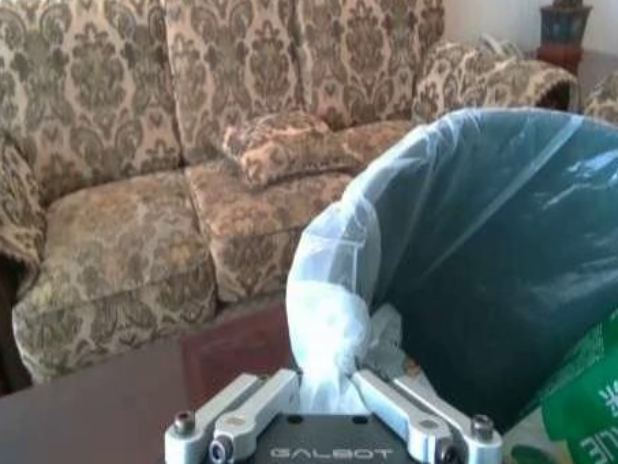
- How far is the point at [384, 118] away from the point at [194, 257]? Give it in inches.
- 44.3 inches
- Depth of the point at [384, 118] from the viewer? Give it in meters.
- 2.048 meters
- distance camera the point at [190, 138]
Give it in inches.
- 69.0 inches
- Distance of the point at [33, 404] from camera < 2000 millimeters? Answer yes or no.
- yes
